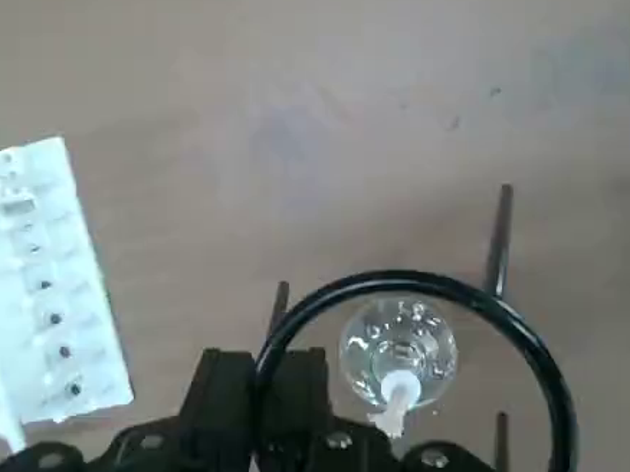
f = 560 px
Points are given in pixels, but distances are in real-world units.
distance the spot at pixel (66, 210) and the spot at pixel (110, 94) About 9.8 cm
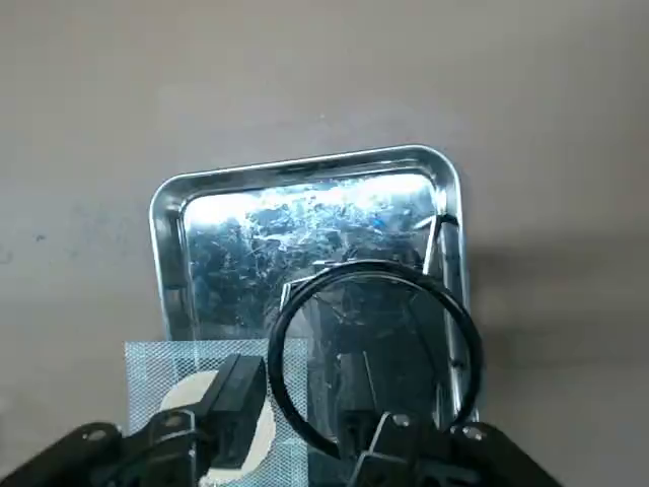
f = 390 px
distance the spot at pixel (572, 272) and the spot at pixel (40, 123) About 39.4 cm
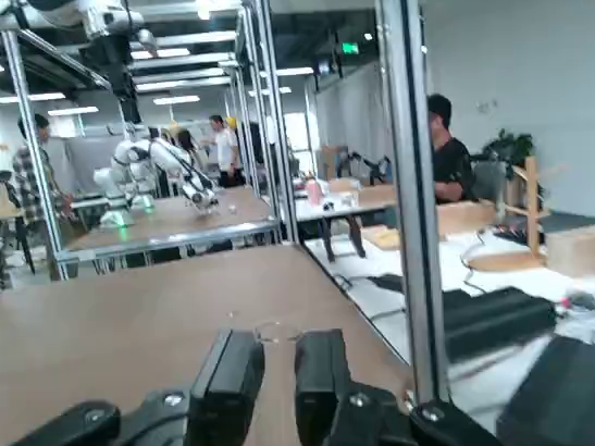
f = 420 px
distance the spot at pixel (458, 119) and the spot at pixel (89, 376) About 586.6 cm
